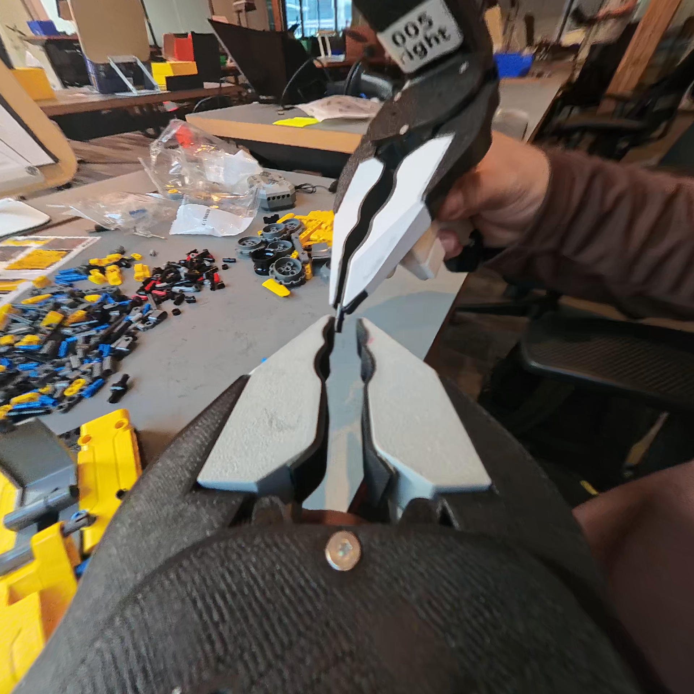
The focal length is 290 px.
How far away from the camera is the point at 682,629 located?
11.4 centimetres

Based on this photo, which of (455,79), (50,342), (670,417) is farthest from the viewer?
(670,417)

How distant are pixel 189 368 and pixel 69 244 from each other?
1.108 ft

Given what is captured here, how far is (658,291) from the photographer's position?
0.22 meters

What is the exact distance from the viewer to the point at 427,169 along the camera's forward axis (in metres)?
0.15

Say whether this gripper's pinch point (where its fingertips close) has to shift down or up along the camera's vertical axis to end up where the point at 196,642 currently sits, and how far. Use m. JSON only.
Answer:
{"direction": "down", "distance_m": 0.056}

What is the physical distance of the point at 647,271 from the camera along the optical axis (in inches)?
8.51

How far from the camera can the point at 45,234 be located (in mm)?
425

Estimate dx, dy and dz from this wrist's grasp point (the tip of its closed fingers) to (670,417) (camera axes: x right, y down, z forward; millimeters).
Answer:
(317, 84, 133)

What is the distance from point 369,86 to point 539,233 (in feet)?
2.50

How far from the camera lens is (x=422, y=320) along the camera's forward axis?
285 millimetres

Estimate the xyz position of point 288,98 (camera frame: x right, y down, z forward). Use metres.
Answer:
(-0.163, -0.696, 0.816)

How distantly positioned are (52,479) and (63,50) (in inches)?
258.49

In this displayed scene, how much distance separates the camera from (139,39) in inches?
57.20

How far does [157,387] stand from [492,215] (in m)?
0.28

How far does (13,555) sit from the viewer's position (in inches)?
4.10

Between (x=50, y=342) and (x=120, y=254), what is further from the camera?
(x=120, y=254)

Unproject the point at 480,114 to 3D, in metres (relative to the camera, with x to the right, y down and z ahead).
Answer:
(0.066, -0.115, 0.144)

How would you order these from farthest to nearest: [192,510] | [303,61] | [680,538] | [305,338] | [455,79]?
[303,61]
[455,79]
[680,538]
[305,338]
[192,510]

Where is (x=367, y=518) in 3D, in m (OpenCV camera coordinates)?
(0.012, 0.101, 0.171)

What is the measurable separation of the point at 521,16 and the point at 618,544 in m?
7.27

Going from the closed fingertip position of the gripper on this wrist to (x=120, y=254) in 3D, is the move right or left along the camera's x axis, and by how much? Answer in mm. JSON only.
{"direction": "left", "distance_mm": 293}

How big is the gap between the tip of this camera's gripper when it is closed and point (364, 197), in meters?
0.08

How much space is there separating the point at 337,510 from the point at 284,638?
13.6cm

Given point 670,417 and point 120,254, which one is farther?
point 120,254

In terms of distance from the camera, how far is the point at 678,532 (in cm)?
13.9
